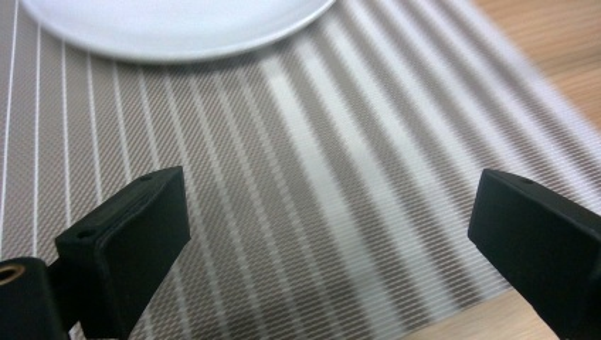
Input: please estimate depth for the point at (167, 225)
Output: approx. 84 mm
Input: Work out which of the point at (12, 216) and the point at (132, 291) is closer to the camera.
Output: the point at (132, 291)
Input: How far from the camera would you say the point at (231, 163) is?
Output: approx. 143 mm
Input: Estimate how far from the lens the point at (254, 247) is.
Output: approx. 125 mm
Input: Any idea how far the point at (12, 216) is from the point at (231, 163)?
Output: approx. 93 mm
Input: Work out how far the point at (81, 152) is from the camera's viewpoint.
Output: approx. 143 mm
